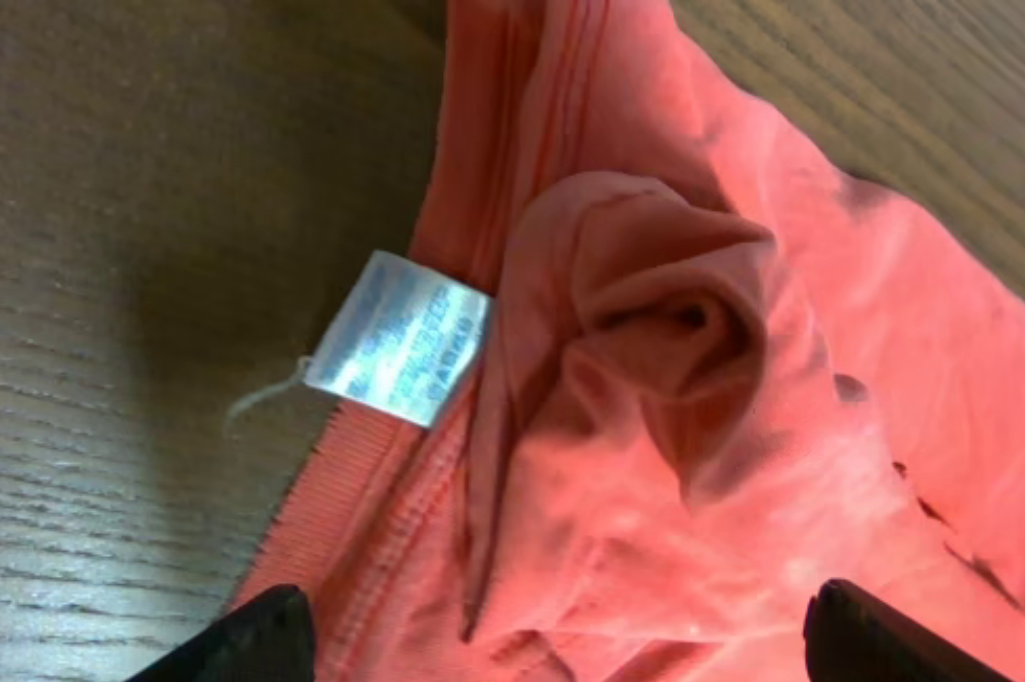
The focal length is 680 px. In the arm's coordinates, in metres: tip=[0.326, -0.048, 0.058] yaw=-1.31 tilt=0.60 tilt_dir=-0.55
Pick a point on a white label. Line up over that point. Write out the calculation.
White label: pixel (400, 344)
Going straight down, the gripper lands at: (434, 516)
Offset right in the picture: about -0.008 m
Offset up in the picture: about 0.037 m
Picture right, in the arm's axes = (cos(yaw), sin(yaw)) = (cos(-1.31), sin(-1.31)) = (0.258, -0.966)
Picture up, in the arm's axes = (-sin(yaw), cos(yaw)) = (0.966, 0.258)
Move = offset right * picture right + offset up * picture up = -0.008 * (0.258, -0.966) + 0.037 * (0.966, 0.258) = (0.034, 0.017) m
New position = tip + move = (0.326, -0.048) + (0.034, 0.017) = (0.360, -0.031) m
Distance to move = sqrt(0.034^2 + 0.017^2) = 0.038 m
Lined up before the move (within 0.02 m)? 0.038 >= 0.02, so no
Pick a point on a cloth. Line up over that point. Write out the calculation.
Cloth: pixel (720, 469)
Going straight down, the gripper lands at: (434, 516)
Offset right in the picture: about 0.057 m
Offset up in the picture: about 0.011 m
Picture right, in the arm's axes = (cos(yaw), sin(yaw)) = (cos(-1.31), sin(-1.31)) = (0.258, -0.966)
Picture up, in the arm's axes = (-sin(yaw), cos(yaw)) = (0.966, 0.258)
Move = offset right * picture right + offset up * picture up = 0.057 * (0.258, -0.966) + 0.011 * (0.966, 0.258) = (0.025, -0.052) m
New position = tip + move = (0.326, -0.048) + (0.025, -0.052) = (0.351, -0.100) m
Distance to move = sqrt(0.025^2 + (-0.052)^2) = 0.058 m
Lined up before the move (within 0.02 m)? 0.058 >= 0.02, so no
